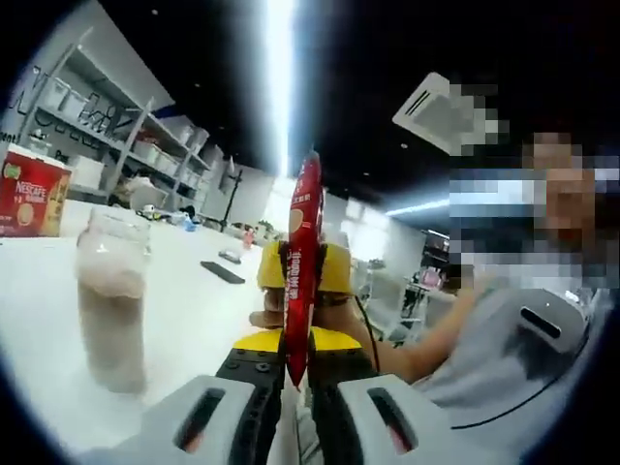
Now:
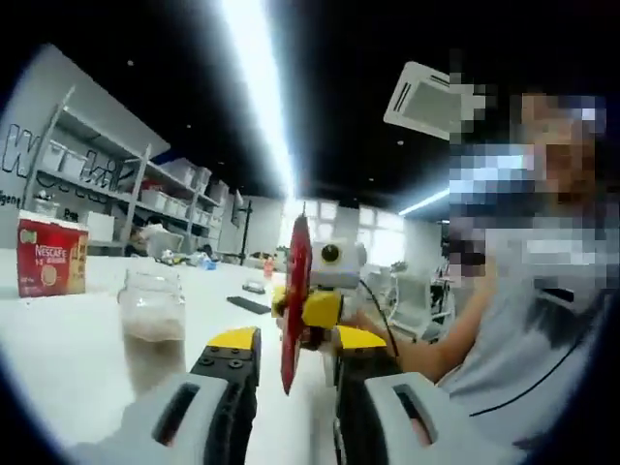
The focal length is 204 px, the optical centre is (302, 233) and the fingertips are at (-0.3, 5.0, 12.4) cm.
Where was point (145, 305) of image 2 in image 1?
[106, 252]
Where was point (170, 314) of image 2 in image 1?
[130, 265]
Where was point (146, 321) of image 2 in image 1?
[104, 270]
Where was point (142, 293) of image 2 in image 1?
[105, 237]
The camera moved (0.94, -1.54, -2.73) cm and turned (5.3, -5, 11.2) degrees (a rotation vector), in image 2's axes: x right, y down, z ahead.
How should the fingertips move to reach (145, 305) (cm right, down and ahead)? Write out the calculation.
Match in image 1: (106, 252)
Lens distortion: too large to triangulate
Estimated depth: about 13.5 cm
Right of the camera: about -14.1 cm
Down from the camera: about 6.5 cm
From the fingertips = (right, down, depth) - fingertips = (-14.1, 6.5, 13.5) - (-0.3, 5.0, 12.4) = (-13.8, 1.5, 1.1) cm
Is that point where the fingertips would close? no
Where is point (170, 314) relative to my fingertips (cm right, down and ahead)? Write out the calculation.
Match in image 1: (130, 265)
Lens distortion: too large to triangulate
Estimated depth: about 15.1 cm
Right of the camera: about -12.4 cm
Down from the camera: about 7.5 cm
From the fingertips = (right, down, depth) - fingertips = (-12.4, 7.5, 15.1) - (-0.3, 5.0, 12.4) = (-12.1, 2.5, 2.7) cm
Is that point where the fingertips would close? no
